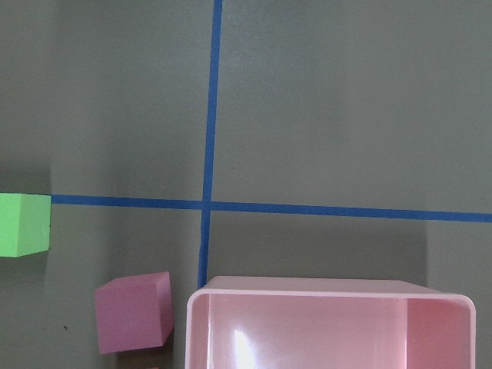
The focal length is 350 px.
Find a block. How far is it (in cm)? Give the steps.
Position in the image: (134, 309)
Endpoints: (96, 317), (171, 308)
Size in the image = √((171 − 96)² + (317 − 308)²) = 76 px
Physical size ≈ 7.5 cm
Depth = focal length × physical size / size in the image = 350 × 7.5 / 76 = 34.5 cm
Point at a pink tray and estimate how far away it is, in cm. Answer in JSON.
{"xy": [248, 322], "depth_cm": 40.1}
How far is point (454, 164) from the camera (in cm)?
42.1
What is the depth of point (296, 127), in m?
0.416
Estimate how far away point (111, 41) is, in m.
0.414
